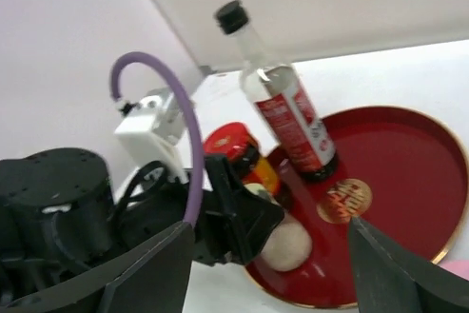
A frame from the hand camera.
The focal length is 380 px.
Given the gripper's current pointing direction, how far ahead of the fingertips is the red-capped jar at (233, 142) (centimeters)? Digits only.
22.4
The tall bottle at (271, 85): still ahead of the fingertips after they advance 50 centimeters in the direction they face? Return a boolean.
false
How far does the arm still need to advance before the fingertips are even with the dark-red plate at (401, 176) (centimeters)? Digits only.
21.6
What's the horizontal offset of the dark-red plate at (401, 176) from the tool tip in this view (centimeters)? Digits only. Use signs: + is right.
15.3
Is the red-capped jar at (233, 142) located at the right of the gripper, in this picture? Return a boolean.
false
